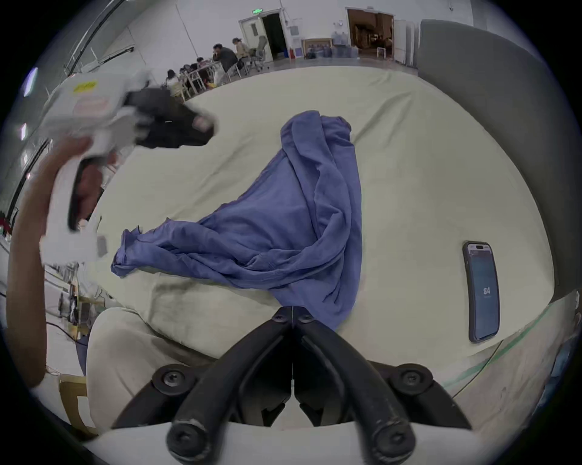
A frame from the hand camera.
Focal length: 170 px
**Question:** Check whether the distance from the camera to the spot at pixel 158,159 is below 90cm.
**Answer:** yes

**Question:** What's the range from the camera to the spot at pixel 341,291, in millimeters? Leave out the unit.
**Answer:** 190

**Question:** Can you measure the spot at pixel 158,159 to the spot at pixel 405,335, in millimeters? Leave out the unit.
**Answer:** 830

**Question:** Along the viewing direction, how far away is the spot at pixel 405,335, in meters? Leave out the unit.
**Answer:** 0.151

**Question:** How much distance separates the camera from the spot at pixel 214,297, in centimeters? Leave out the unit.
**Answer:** 21.8

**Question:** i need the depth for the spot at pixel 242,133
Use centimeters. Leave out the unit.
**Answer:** 41.2

